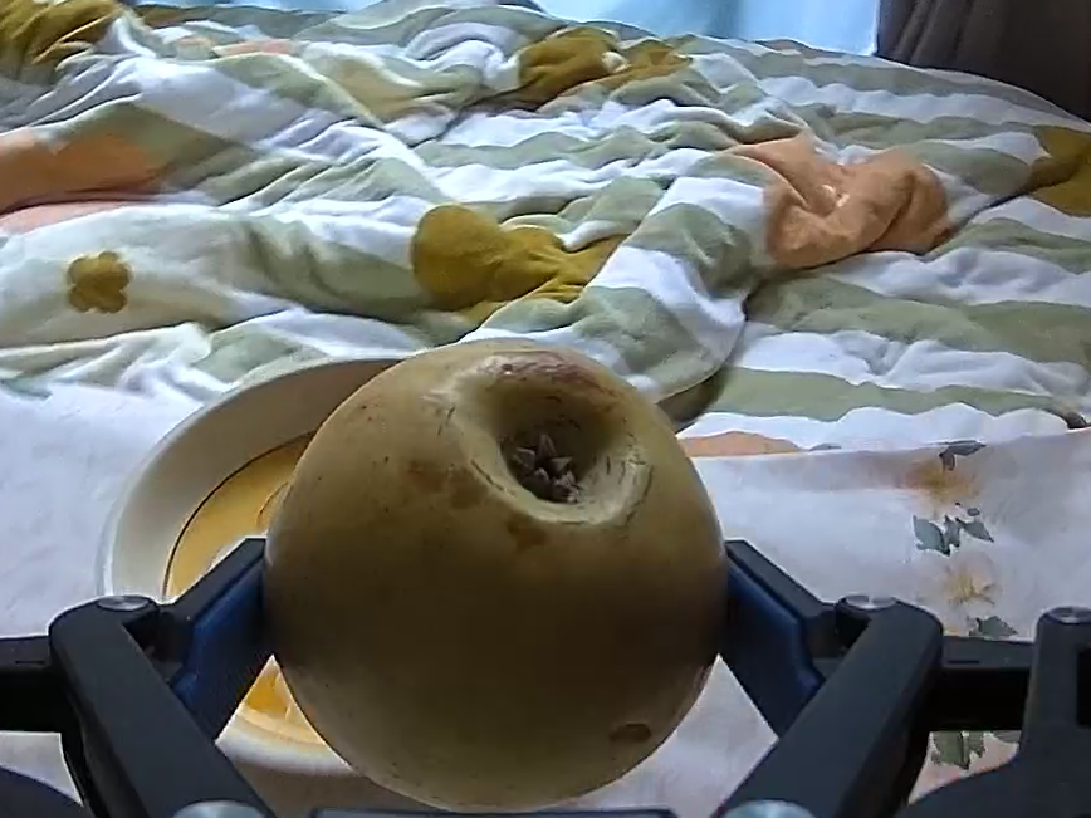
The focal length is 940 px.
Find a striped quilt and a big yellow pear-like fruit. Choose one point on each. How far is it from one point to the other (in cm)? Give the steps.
Striped quilt: at (815, 249), depth: about 80.6 cm
Big yellow pear-like fruit: at (493, 544), depth: about 10.1 cm
Offset across the image: about 30.7 cm
Depth offset = 80.6 - 10.1 = 70.5 cm
Distance = sqrt(offset across the image^2 + depth offset^2) = sqrt(30.7^2 + 70.5^2) = 76.9 cm
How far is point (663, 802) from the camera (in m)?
0.272
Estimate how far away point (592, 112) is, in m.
1.050
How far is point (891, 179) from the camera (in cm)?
84.7
